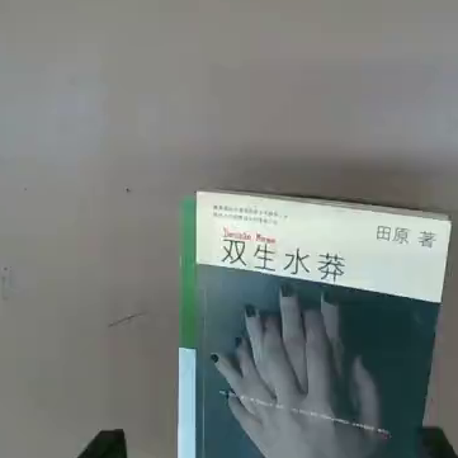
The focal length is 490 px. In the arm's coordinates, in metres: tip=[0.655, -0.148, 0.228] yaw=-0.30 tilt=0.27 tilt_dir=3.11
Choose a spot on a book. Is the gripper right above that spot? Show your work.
Book: pixel (314, 294)
Where the gripper would land: (356, 298)
Offset right in the image ≈ -0.028 m
Offset up in the image ≈ 0.001 m
Image right, in the arm's axes = (cos(yaw), sin(yaw)) = (cos(-0.30), sin(-0.30)) = (0.955, -0.296)
Image up, in the arm's axes = (-sin(yaw), cos(yaw)) = (0.296, 0.955)
Move = offset right × image right + offset up × image up = -0.028 × (0.955, -0.296) + 0.001 × (0.296, 0.955) = (-0.026, 0.009) m
Target = tip + move = (0.655, -0.148) + (-0.026, 0.009) = (0.629, -0.139) m
Length of the move = √((-0.026)² + 0.009²) = 0.028 m
Lined up (within 0.02 m)? 0.028 ≥ 0.02, so no
